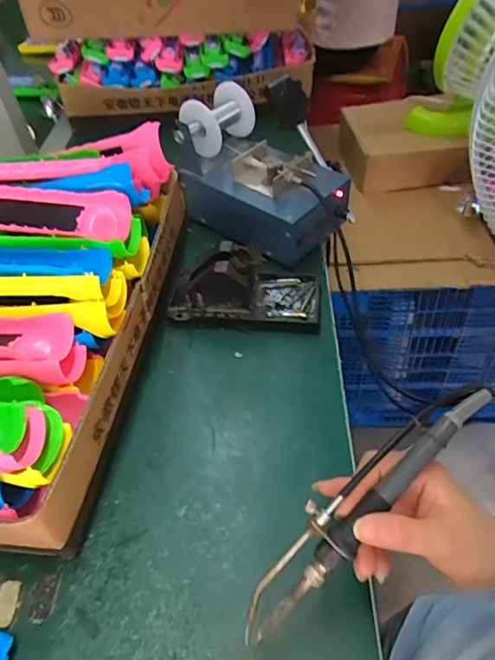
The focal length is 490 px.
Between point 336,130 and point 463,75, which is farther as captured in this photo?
point 336,130

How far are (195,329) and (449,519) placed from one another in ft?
1.008

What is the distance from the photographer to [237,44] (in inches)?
29.99

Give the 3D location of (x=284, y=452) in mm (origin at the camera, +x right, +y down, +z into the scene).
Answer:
(32, 105, 417)

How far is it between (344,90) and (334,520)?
1.263 metres

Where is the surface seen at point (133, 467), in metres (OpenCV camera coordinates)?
(-0.098, 0.118, 0.418)

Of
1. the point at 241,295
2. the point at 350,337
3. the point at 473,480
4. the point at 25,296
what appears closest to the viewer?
the point at 25,296

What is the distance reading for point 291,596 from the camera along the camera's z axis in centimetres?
29.4

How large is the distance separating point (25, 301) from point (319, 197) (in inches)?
12.59

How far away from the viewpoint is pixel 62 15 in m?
0.707

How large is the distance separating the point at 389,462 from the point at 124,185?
34.1 centimetres

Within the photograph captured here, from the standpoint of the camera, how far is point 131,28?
0.744 meters

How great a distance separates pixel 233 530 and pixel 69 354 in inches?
7.81

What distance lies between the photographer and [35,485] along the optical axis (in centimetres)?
32.2

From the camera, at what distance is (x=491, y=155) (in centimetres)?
43.6

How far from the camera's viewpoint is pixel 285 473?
404mm

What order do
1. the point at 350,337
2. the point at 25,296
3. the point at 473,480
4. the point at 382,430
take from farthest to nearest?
the point at 382,430 → the point at 473,480 → the point at 350,337 → the point at 25,296

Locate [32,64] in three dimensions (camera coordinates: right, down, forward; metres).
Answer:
(-0.489, -0.603, 1.104)

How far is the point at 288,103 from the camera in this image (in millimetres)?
574

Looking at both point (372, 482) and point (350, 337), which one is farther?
point (350, 337)

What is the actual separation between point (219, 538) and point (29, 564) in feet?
0.474

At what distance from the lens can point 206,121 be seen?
1.851ft

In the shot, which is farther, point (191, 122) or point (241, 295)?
point (191, 122)
